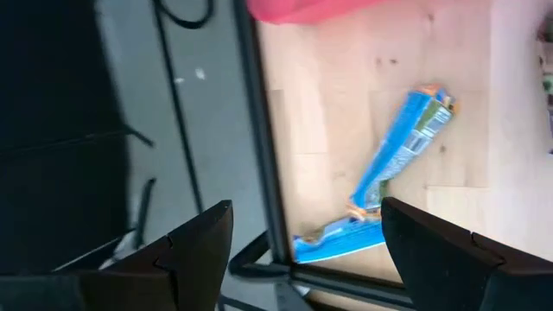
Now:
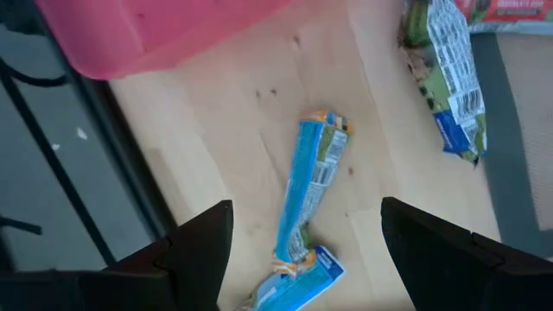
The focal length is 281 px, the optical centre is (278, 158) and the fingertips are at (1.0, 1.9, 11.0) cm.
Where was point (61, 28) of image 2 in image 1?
out of view
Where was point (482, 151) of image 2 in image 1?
out of view
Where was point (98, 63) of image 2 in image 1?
[265, 9]
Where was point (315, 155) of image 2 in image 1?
[414, 124]
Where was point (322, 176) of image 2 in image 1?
[414, 144]
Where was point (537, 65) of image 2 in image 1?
out of view
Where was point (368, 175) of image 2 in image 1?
[458, 157]
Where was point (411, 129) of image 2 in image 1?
[520, 122]
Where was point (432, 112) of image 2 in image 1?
[549, 109]
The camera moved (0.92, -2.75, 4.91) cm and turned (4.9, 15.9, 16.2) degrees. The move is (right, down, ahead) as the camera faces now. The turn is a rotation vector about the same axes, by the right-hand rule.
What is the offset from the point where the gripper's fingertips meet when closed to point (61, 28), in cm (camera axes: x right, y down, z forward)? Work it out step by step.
Same point in image 1: out of view, so can't triangulate
Estimated depth ~ 17.4 cm
Right of the camera ~ -13.6 cm
Down from the camera ~ -8.2 cm
From the fingertips = (right, down, depth) - fingertips = (-13.6, -8.2, 17.4) - (1.0, 1.9, 11.0) = (-14.6, -10.1, 6.4) cm
Between the fingers? no
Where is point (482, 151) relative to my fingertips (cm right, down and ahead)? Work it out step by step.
Same point in image 1: out of view, so can't triangulate
Estimated depth ~ 18.5 cm
Right of the camera ~ 13.6 cm
Down from the camera ~ -0.5 cm
From the fingertips = (right, down, depth) - fingertips = (13.6, -0.5, 18.5) - (1.0, 1.9, 11.0) = (12.6, -2.4, 7.5) cm
Between the fingers? no
